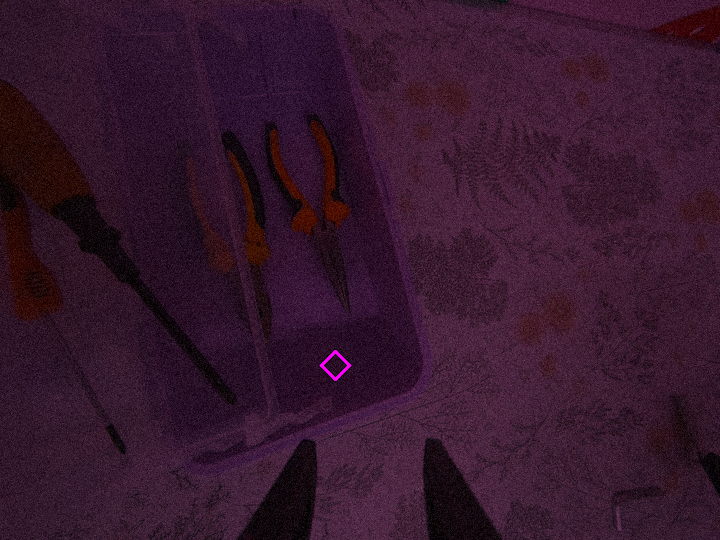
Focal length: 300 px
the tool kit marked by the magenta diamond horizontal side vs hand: Left.
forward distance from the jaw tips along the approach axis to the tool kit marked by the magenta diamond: 13.5 cm.
